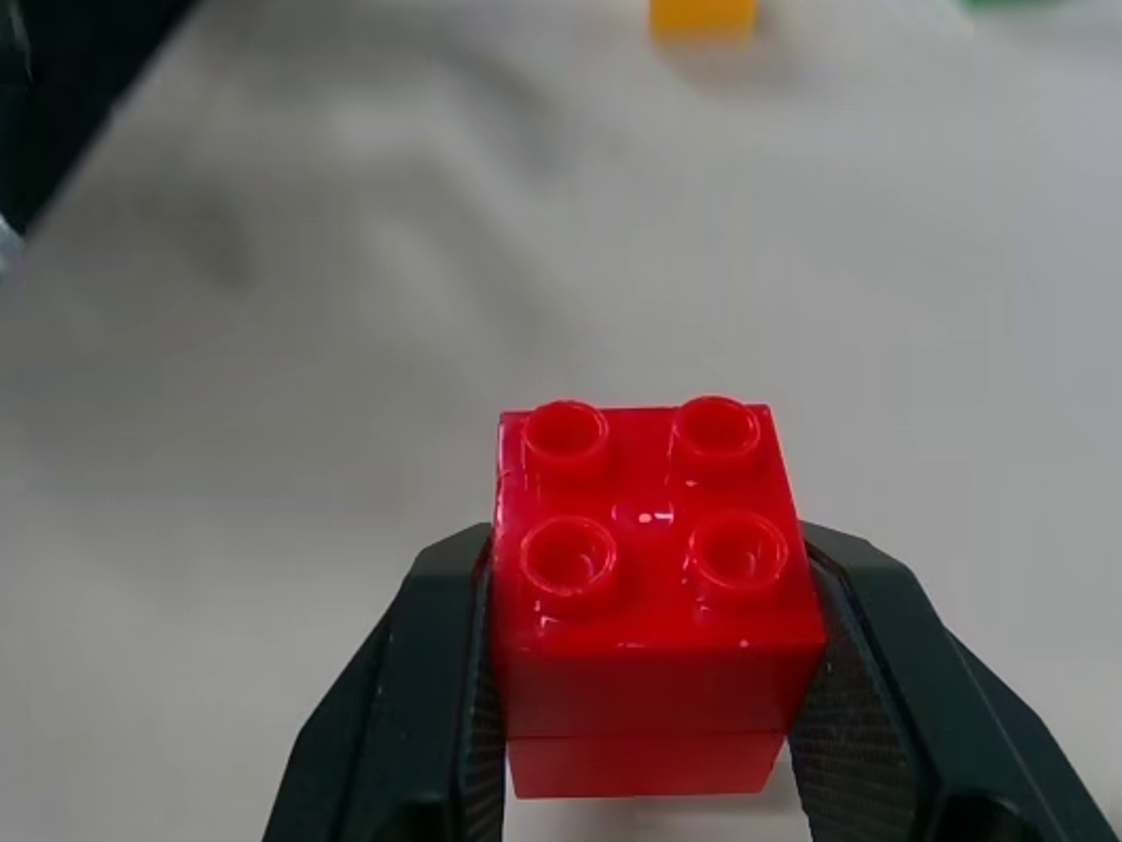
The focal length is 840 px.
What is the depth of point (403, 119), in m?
0.219
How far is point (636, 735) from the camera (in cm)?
8.5
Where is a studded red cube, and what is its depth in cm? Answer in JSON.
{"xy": [655, 599], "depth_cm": 7.7}
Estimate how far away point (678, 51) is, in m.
0.235
